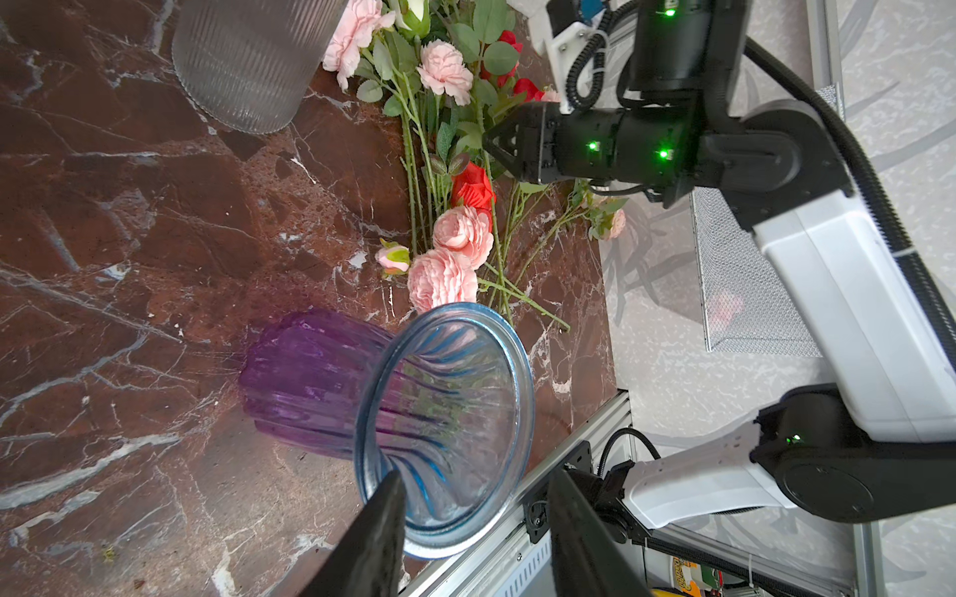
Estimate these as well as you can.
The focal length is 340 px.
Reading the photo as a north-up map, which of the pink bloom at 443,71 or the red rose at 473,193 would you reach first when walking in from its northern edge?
the pink bloom
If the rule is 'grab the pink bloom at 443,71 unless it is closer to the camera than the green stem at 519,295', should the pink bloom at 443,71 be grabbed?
no
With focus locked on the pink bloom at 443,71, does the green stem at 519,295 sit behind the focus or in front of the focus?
behind the focus
